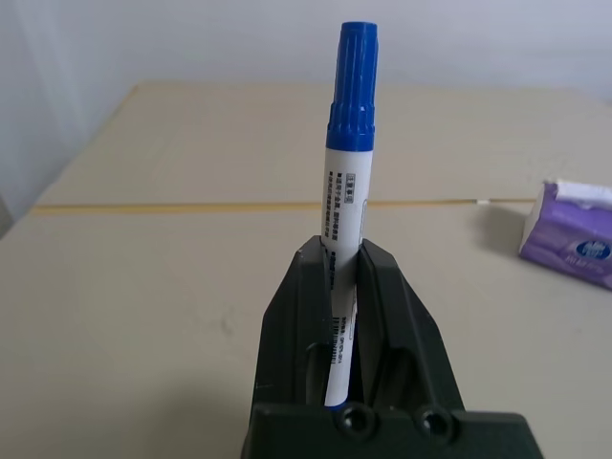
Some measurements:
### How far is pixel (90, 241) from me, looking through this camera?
Approx. 40.0 cm.

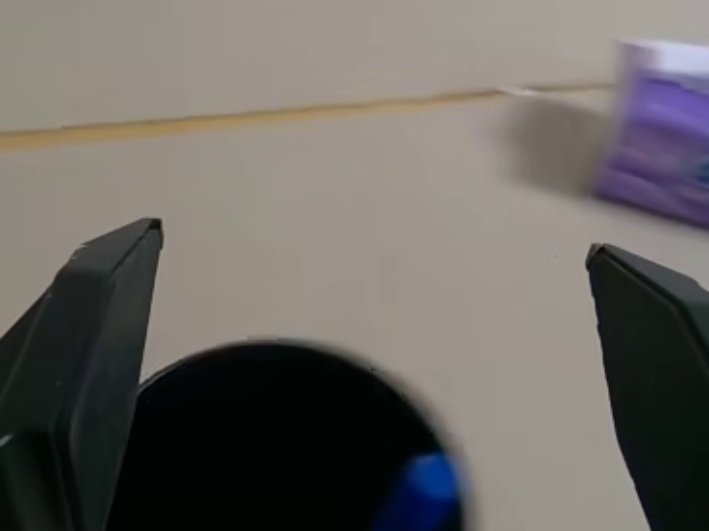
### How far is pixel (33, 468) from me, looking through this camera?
Approx. 7.4 cm.

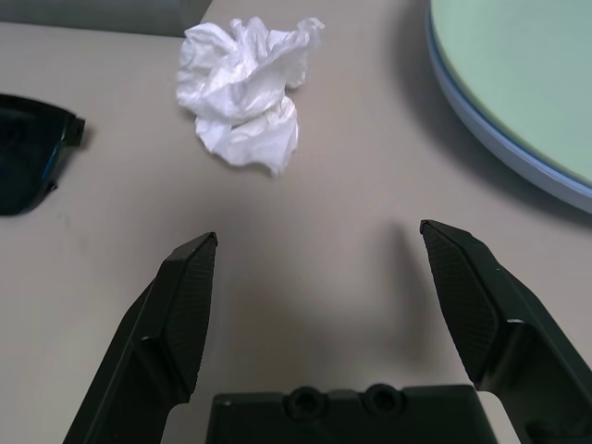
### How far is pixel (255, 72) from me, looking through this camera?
Approx. 15.7 cm.

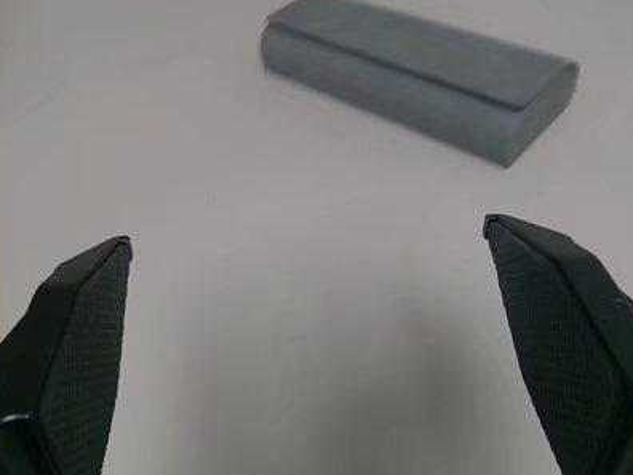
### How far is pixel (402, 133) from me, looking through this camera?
Approx. 30.9 cm.

